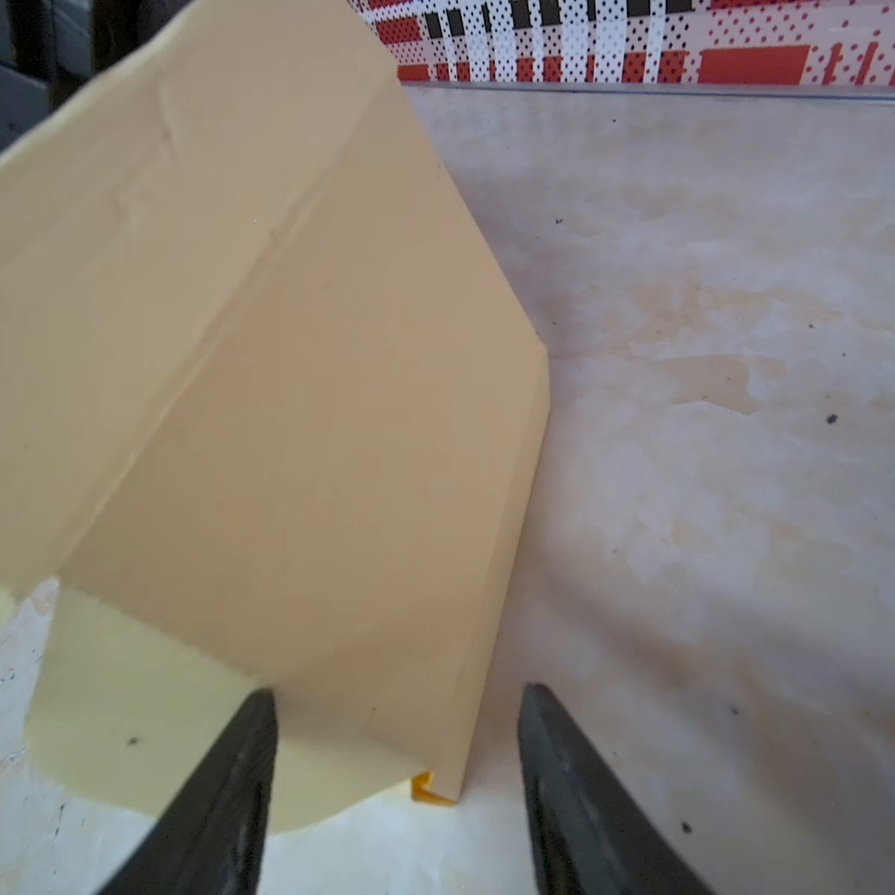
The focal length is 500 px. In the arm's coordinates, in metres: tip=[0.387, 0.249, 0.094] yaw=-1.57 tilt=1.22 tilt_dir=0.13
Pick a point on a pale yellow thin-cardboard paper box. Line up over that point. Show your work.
Pale yellow thin-cardboard paper box: at (180, 377)
Where the gripper would land: (474, 796)
Gap right in the picture ≈ -0.018 m
Gap up in the picture ≈ 0.039 m
Picture right, in the arm's axes = (cos(yaw), sin(yaw)) = (cos(-1.57), sin(-1.57)) = (0.001, -1.000)
Picture up, in the arm's axes = (-sin(yaw), cos(yaw)) = (1.000, 0.001)
Move = gap right × picture right + gap up × picture up = -0.018 × (0.001, -1.000) + 0.039 × (1.000, 0.001) = (0.039, 0.018) m
Goal = tip + move = (0.387, 0.249) + (0.039, 0.018) = (0.426, 0.267) m
Distance to move = √(0.039² + 0.018²) = 0.043 m
Lined up to begin with (within 0.02 m)? 0.043 ≥ 0.02, so no
